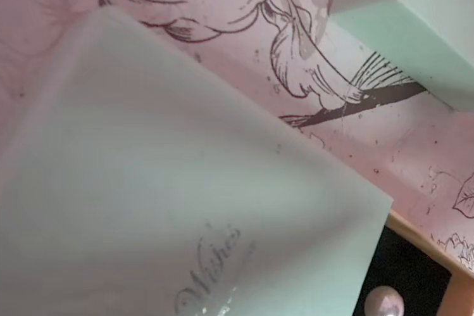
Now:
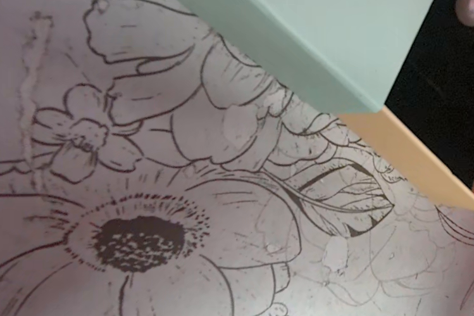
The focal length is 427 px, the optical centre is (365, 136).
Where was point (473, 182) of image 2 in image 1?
out of view
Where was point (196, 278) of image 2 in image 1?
out of view
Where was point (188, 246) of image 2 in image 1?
out of view
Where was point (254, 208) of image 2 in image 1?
out of view
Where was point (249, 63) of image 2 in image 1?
out of view
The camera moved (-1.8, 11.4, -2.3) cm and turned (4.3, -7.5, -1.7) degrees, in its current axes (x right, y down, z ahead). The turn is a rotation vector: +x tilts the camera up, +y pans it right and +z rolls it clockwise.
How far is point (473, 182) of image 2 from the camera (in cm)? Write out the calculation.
Same point in image 1: out of view, so can't triangulate
Estimated depth ≈ 17.4 cm
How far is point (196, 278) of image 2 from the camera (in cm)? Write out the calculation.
Same point in image 1: out of view, so can't triangulate
Estimated depth ≈ 13.2 cm
